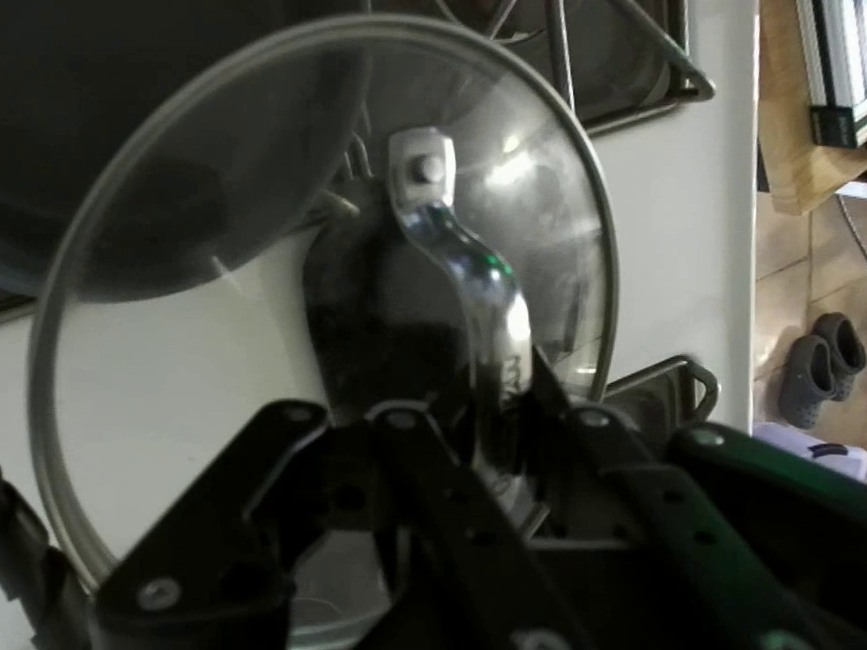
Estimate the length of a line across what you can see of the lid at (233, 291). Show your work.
Physical size ≈ 15.5 cm
Edge pixels: (30, 368), (594, 156)
Size in the image = √((594 - 30)² + (368 - 156)²) = 603 px
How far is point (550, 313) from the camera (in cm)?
19.6
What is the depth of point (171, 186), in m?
0.156
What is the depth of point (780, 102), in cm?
60.5
